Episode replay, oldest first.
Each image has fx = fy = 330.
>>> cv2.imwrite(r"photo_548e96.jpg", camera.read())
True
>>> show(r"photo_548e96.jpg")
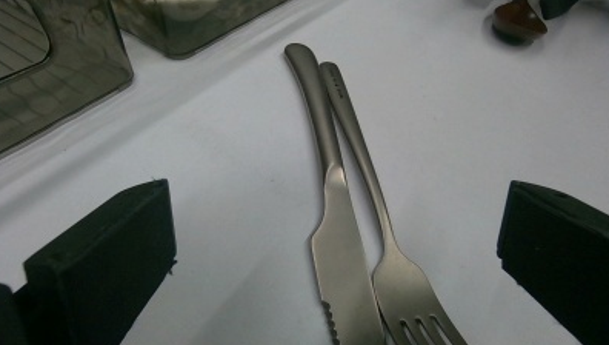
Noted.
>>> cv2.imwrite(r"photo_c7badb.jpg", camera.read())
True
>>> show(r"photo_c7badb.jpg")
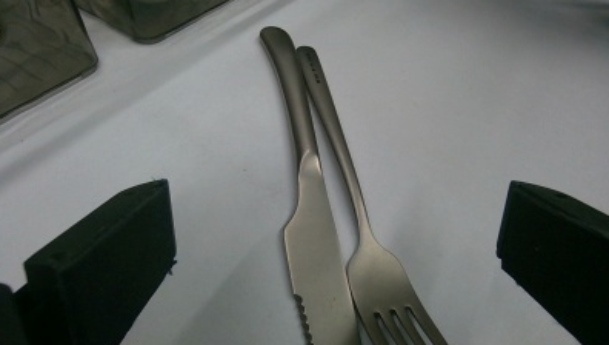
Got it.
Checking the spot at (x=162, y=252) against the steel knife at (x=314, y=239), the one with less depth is the spot at (x=162, y=252).
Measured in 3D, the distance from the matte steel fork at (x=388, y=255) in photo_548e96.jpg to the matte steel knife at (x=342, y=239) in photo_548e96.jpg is 0.8 in.
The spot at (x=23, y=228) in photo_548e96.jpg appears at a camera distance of 5.0 in.
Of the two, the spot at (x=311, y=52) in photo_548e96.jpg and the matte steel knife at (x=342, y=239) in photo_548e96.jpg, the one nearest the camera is the matte steel knife at (x=342, y=239) in photo_548e96.jpg.
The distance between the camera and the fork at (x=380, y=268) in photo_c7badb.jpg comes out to 5.0 in.
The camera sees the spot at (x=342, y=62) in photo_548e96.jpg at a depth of 8.6 in.
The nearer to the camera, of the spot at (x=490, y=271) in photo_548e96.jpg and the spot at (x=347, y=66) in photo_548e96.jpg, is the spot at (x=490, y=271) in photo_548e96.jpg.
